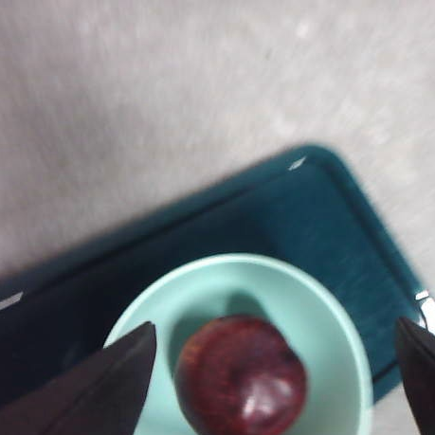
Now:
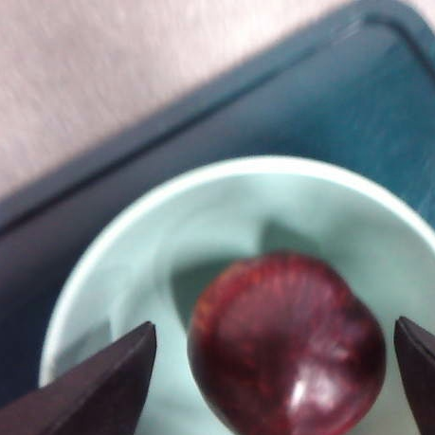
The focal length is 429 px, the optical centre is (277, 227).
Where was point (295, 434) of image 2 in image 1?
[248, 431]
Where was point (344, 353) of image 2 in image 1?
[282, 380]
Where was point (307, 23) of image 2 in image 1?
[268, 157]
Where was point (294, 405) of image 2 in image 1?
[248, 409]
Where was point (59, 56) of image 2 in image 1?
[94, 164]
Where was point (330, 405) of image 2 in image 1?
[271, 413]
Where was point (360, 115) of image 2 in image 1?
[300, 222]
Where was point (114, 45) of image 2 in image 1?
[134, 161]
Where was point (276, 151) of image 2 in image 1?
[241, 242]
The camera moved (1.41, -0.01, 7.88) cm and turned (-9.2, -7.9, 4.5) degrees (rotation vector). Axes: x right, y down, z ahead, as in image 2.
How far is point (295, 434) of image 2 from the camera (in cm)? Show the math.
Same point in image 1: (248, 431)
Lens distortion: small
With the camera's turn undone = (248, 431) rotated by (9.2, 7.9, -4.5) degrees = (320, 352)
Disparity in y = 352 - 434 = -82 px
Pixels from centre = 352 - 227 = 125 px
Depth = (focal length * move down - pixels from centre * move ahead) / disparity = (429 * (-0.01) - 125 * 7.88) / (-82) = (-4.29 - 985) / (-82) = -989.29 / (-82) = 12.1 cm
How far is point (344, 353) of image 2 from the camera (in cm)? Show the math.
Same point in image 1: (282, 380)
Lens distortion: small
With the camera's turn undone = (282, 380) rotated by (9.2, 7.9, -4.5) degrees = (349, 304)
Disparity in y = 304 - 353 = -49 px
Pixels from centre = 304 - 227 = 77 px
Depth = (focal length * move down - pixels from centre * move ahead) / disparity = (429 * (-0.01) - 77 * 7.88) / (-49) = (-4.29 - 606.76) / (-49) = -611.05 / (-49) = 12.5 cm
